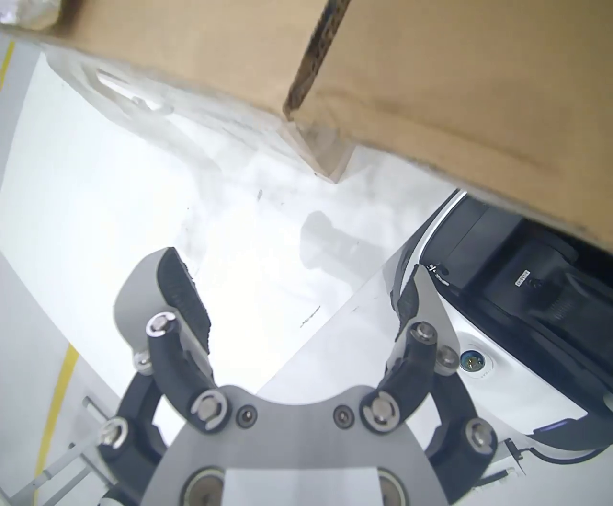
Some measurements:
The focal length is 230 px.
Q1. how far is the white tabletop at pixel 144,192 from the point at 63,234 in real life
A) 7.7 inches
B) 3.8 inches
A1. A

Q2. What is the depth value of the point at 221,371?
A) 5.8 inches
B) 25.3 inches
C) 2.8 inches
D) 12.2 inches
A2. D

Q3. The white tabletop at pixel 144,192 — depth?
A) 5.7 inches
B) 11.5 inches
C) 23.1 inches
D) 2.8 inches
A3. B

Q4. delta depth the point at 436,370 vs the point at 296,428 (inches)?
A4. 1.0 inches.

Q5. Which of the point at 63,234 and the point at 173,297 is the camera farther from?
A) the point at 63,234
B) the point at 173,297
A5. A

Q6. Tell me the distance from the viewpoint to the point at 333,487.
A) 3.0 inches
B) 1.9 inches
A6. B

Q7. What depth would a depth sensor at the camera report for the point at 68,423?
A) 60.2 inches
B) 84.8 inches
A7. A

